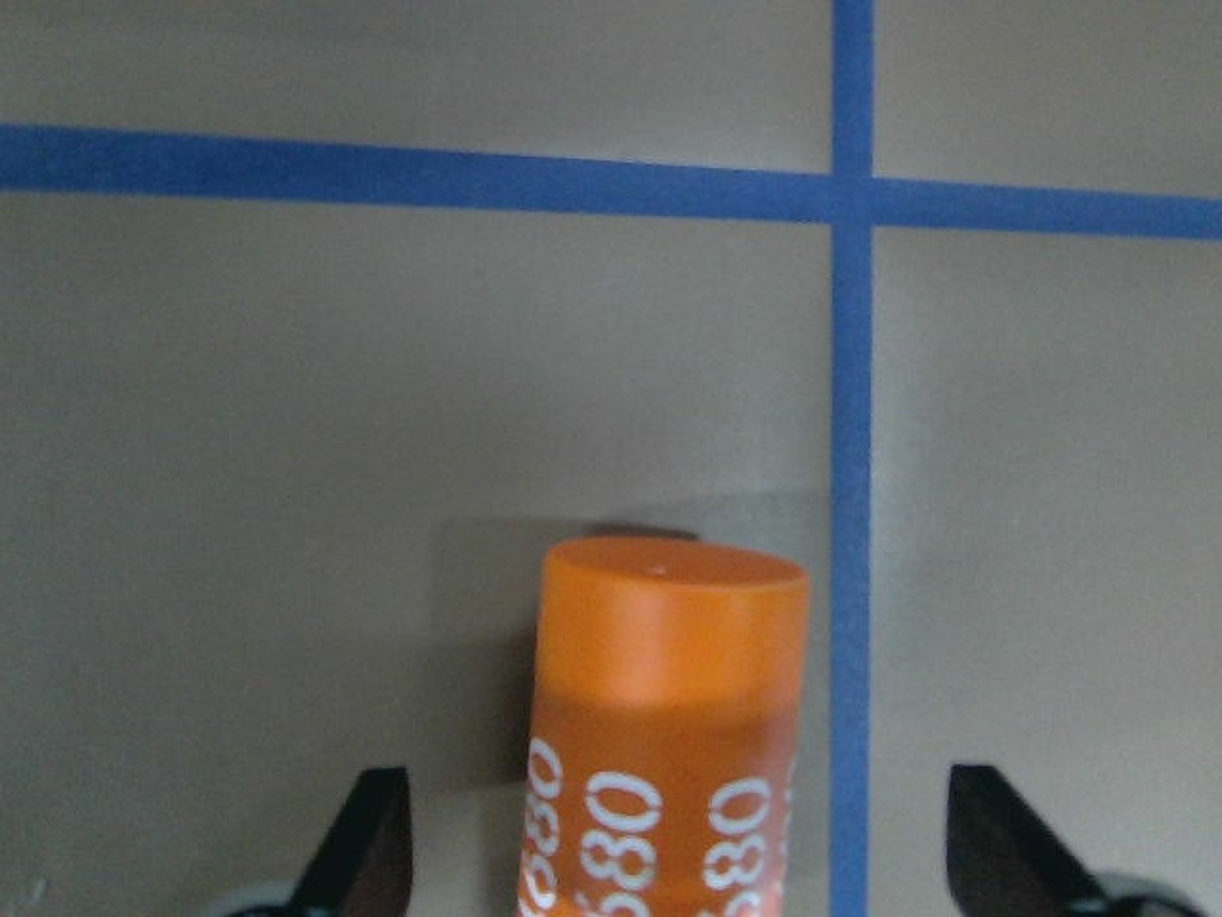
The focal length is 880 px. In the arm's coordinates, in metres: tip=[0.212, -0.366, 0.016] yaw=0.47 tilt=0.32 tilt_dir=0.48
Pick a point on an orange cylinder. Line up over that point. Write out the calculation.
Orange cylinder: at (671, 690)
Where the gripper would land: (684, 779)
Error right in the picture ≈ -0.009 m
Error up in the picture ≈ 0.024 m
Picture right, in the arm's axes = (cos(yaw), sin(yaw)) = (cos(0.47), sin(0.47)) = (0.892, 0.453)
Picture up, in the arm's axes = (-sin(yaw), cos(yaw)) = (-0.453, 0.892)
Move = error right × picture right + error up × picture up = -0.009 × (0.892, 0.453) + 0.024 × (-0.453, 0.892) = (-0.019, 0.017) m
Target = tip + move = (0.212, -0.366) + (-0.019, 0.017) = (0.193, -0.349) m
Distance to move = √((-0.019)² + 0.017²) = 0.025 m
Lined up already (within 0.02 m)? 0.025 ≥ 0.02, so no
